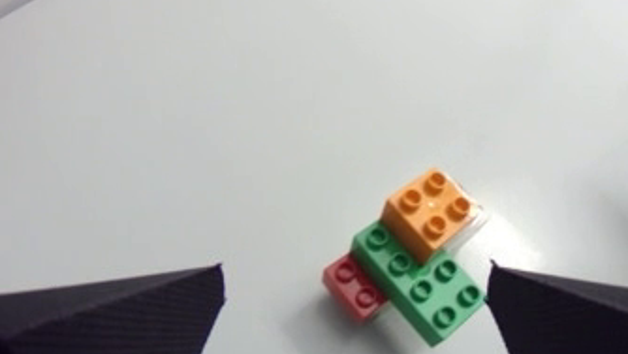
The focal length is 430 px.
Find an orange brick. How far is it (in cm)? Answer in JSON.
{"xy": [429, 208], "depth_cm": 18.7}
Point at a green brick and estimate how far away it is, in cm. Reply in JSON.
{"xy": [433, 292], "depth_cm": 18.1}
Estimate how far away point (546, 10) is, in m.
0.45
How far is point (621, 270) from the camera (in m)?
0.26
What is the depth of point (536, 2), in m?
0.45
